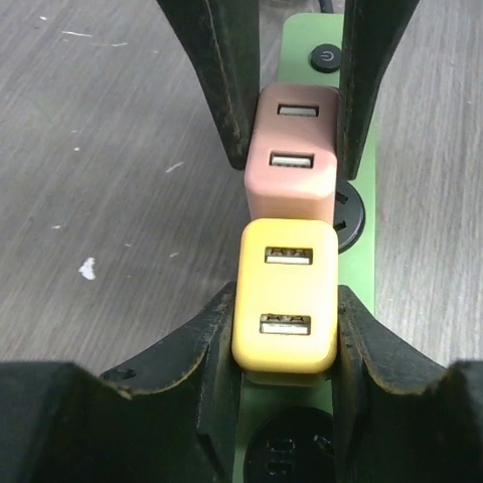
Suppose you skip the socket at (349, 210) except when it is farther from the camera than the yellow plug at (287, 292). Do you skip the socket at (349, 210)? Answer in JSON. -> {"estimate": "no"}
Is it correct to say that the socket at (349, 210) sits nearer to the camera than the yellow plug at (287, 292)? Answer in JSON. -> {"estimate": "no"}
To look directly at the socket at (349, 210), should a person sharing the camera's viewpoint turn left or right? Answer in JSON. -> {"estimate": "right"}
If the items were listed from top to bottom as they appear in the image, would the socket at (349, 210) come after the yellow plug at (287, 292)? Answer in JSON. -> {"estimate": "no"}
